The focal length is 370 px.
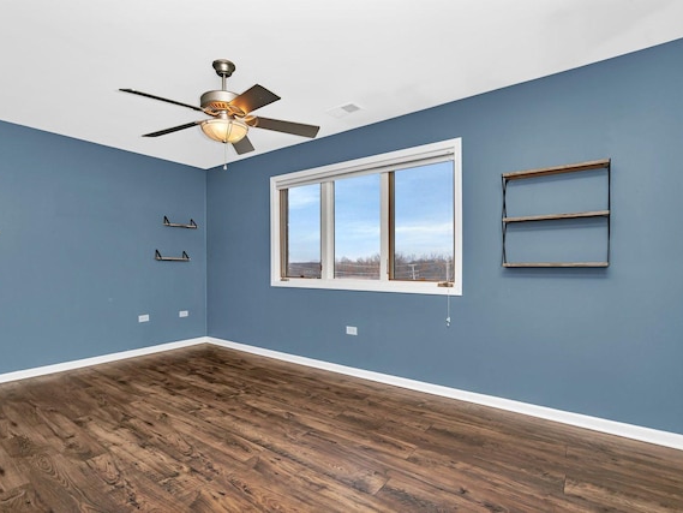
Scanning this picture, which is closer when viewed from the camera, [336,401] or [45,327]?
[336,401]

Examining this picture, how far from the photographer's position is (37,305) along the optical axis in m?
3.97

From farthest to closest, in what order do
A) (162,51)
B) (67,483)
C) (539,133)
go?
(539,133) → (162,51) → (67,483)

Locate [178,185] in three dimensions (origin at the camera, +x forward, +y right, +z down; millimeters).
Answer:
(5366, -2388, -1033)

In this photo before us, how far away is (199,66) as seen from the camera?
2773 millimetres

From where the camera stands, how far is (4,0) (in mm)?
2048

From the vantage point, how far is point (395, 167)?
3.88 m

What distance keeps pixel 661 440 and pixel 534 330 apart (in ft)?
3.26

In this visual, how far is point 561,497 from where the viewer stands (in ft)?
6.57

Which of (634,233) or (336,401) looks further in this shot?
(336,401)

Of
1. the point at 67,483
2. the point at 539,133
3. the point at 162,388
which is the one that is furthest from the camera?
the point at 162,388

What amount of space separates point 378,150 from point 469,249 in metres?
1.41

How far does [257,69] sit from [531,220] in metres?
2.44

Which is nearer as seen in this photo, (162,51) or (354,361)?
(162,51)

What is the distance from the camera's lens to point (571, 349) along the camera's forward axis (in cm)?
290

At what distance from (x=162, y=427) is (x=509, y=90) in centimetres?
387

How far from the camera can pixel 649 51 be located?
2.64 m

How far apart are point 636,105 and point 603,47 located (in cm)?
47

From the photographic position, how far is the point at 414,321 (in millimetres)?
3691

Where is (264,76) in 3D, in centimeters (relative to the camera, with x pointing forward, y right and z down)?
(295, -62, -143)

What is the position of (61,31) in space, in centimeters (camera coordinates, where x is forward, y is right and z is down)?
(234, -180, -144)

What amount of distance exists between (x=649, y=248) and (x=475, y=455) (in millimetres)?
1844

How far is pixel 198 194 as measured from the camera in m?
5.64
